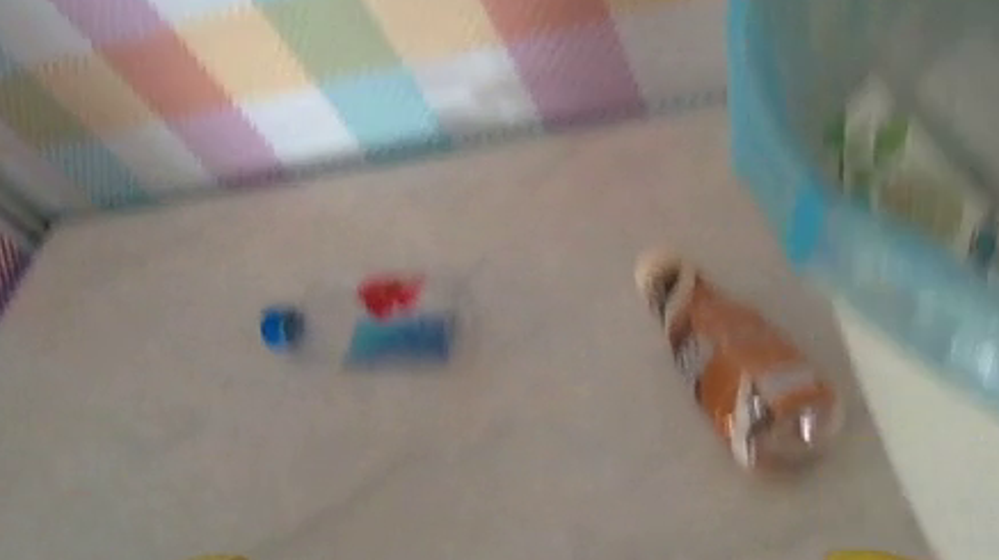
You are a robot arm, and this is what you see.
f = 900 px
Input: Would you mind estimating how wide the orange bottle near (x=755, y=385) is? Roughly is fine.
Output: 5 cm
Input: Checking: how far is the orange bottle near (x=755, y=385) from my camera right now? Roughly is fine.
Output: That's 44 cm.
